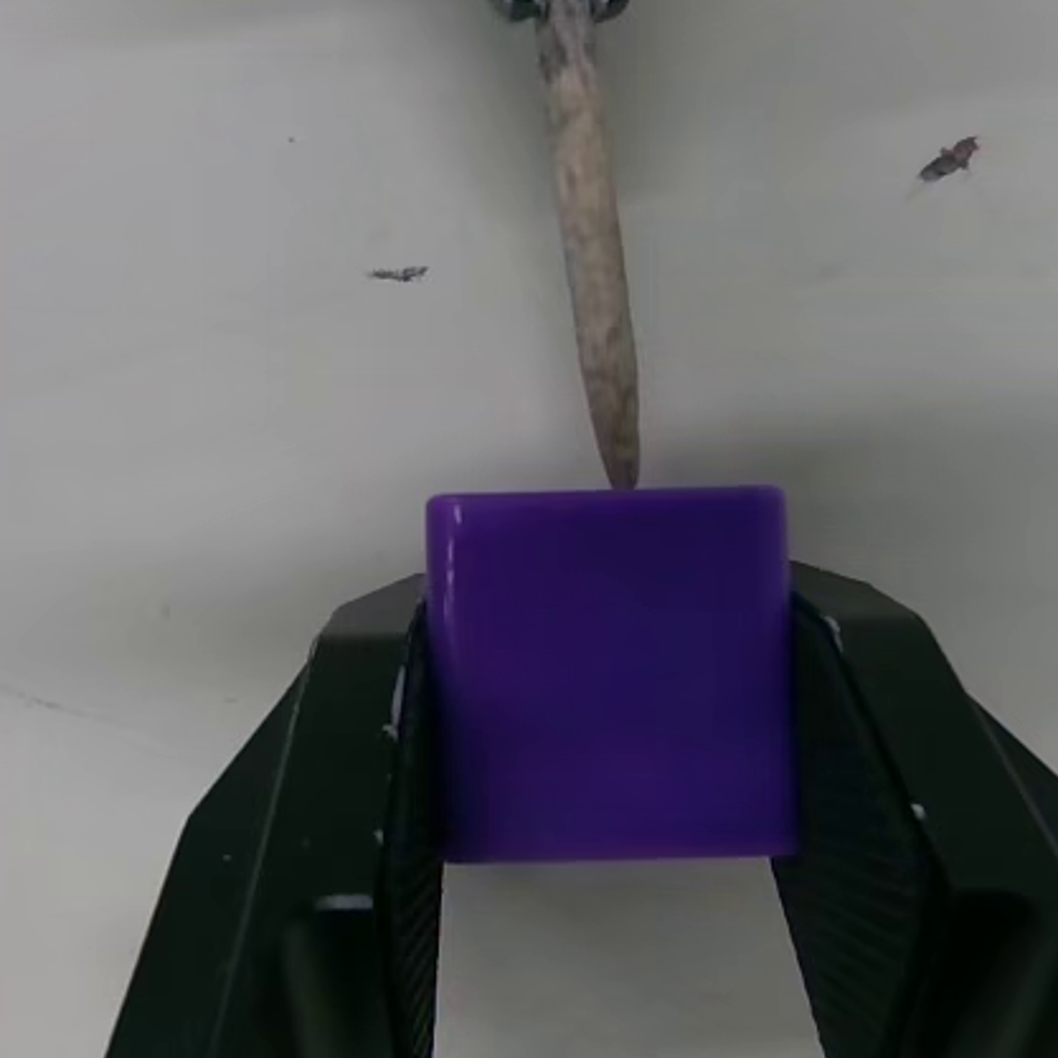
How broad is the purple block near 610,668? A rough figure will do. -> 3 centimeters.
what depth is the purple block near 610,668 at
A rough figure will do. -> 8 centimeters.
